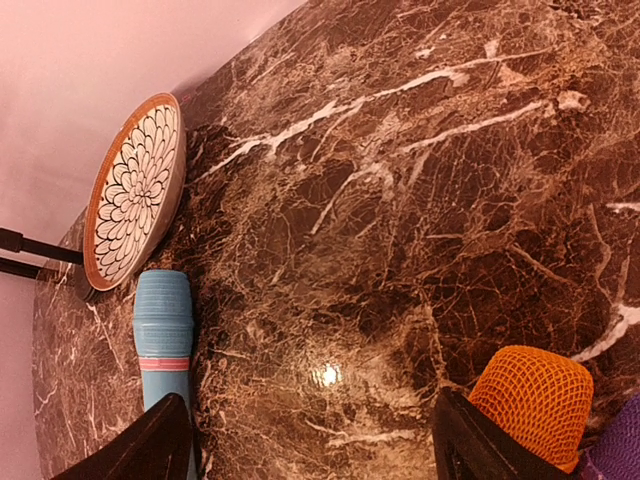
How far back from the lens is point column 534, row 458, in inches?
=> 2.1
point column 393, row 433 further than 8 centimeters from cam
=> yes
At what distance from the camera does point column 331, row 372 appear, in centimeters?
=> 16.8
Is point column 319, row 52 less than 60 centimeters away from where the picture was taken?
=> yes
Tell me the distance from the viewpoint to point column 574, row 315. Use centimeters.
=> 10.8
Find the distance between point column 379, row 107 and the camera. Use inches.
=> 7.5
